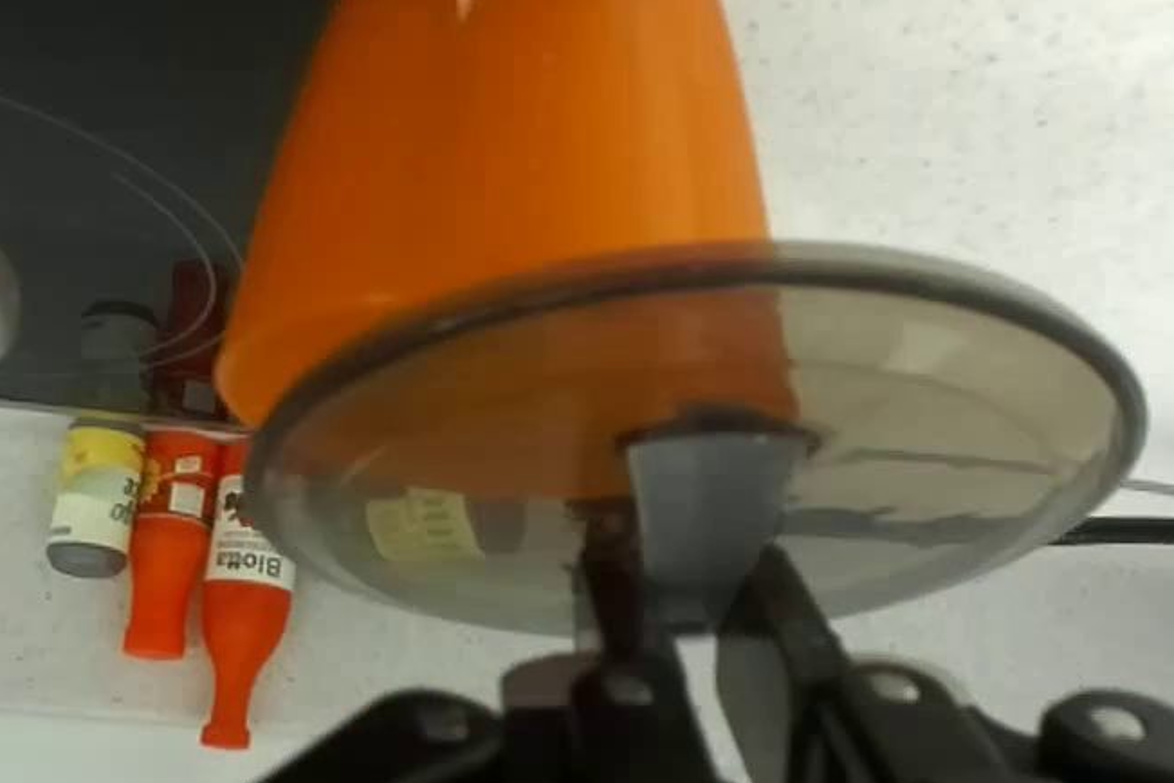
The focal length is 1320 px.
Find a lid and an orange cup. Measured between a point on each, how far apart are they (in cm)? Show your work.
Lid: pixel (439, 453), depth ≈ 14.8 cm
Orange cup: pixel (520, 141), depth ≈ 15.2 cm
Difference in the image plane ≈ 3.7 cm
Depth difference = 15.2 - 14.8 = 0.4 cm
Straight-line distance = sqrt(difference in the image plane^2 + depth difference^2) = sqrt(3.7^2 + 0.4^2) = 3.7 cm
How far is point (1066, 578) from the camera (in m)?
0.540
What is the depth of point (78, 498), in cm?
45.7
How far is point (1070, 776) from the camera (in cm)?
11.6
